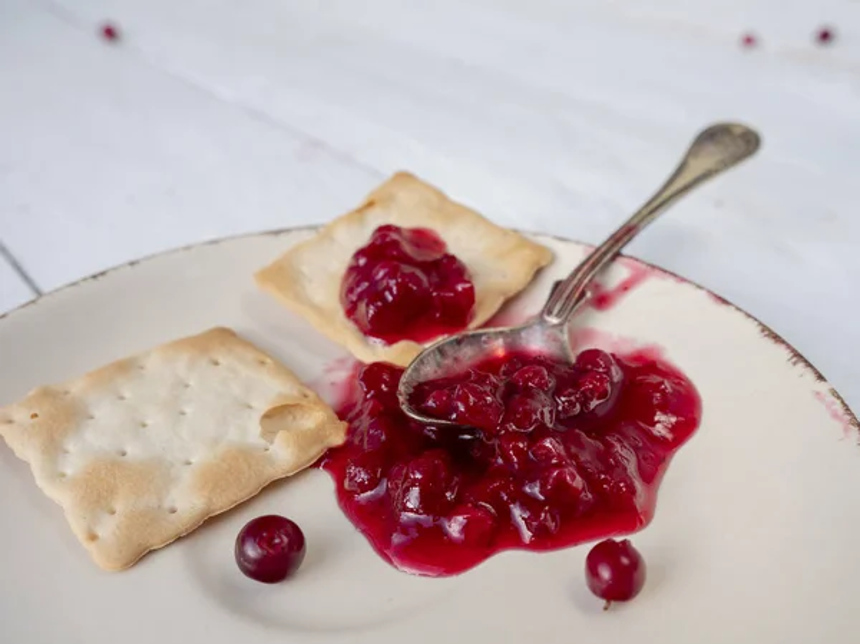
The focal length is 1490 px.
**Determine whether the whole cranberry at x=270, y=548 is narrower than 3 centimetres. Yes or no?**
Yes.

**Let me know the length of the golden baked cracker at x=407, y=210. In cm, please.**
Roughly 6.6 centimetres at its longest.

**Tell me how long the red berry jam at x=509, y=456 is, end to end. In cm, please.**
close to 7.0 centimetres

